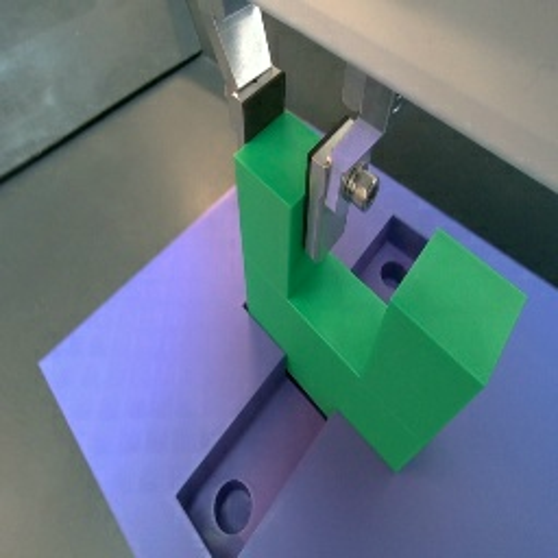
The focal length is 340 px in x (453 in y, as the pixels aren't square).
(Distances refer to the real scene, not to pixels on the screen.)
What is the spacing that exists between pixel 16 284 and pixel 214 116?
231 millimetres

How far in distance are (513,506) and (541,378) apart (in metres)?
0.056

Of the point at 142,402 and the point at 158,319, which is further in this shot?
the point at 158,319

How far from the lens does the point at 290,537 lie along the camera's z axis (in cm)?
14.6

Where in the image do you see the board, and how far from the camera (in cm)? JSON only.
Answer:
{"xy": [142, 371], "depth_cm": 18.4}

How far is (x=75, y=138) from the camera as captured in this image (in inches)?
14.85

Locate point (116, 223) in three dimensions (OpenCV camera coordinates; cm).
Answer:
(-14.5, -3.8, 31.3)

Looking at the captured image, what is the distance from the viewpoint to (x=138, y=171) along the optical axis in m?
0.347

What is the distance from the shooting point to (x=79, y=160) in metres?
0.359

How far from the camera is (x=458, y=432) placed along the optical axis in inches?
6.42

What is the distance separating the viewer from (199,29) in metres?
0.440

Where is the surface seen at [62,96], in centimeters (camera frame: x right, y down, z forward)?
(-23.2, -15.1, 37.1)

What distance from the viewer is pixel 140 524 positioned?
150mm

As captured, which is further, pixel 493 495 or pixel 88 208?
pixel 88 208

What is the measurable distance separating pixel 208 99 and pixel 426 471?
368 millimetres

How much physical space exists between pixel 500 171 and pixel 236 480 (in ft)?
0.842

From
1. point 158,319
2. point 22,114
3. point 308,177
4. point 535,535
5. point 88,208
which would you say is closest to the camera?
point 308,177

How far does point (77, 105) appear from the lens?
37.8 centimetres
